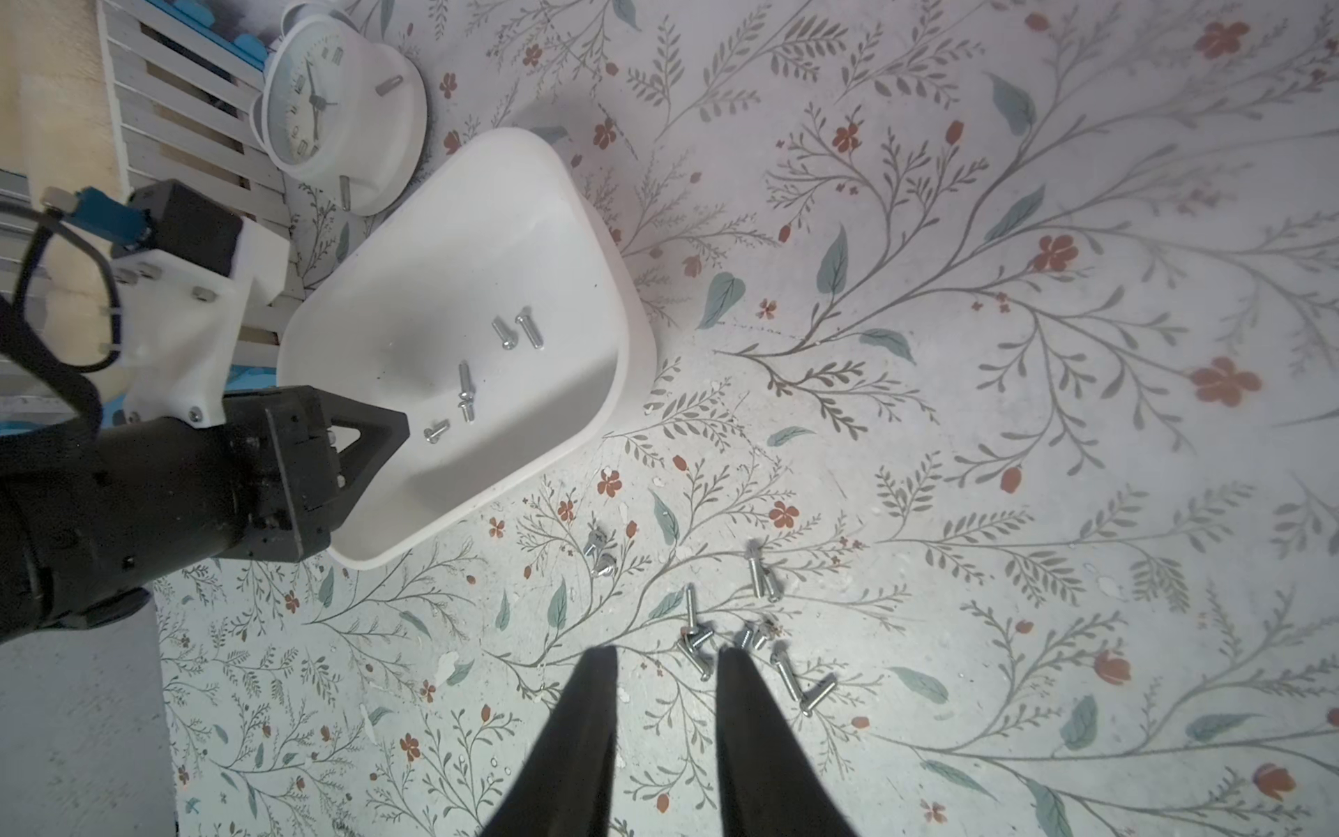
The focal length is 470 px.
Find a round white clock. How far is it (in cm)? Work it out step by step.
Location: (341, 106)
Opposite edges: (268, 64), (419, 157)
Size in pixels = √((419 − 268)² + (157 − 64)²) = 177 px
Real size ≈ 12.3 cm
Distance from the camera = focal length × real size ÷ size in pixels = 470 × 12.3 ÷ 177 = 32.7 cm
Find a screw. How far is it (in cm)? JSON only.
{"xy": [681, 646], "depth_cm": 26.8}
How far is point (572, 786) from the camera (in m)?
0.061
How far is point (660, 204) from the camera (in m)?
0.277
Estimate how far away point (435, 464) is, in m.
0.343
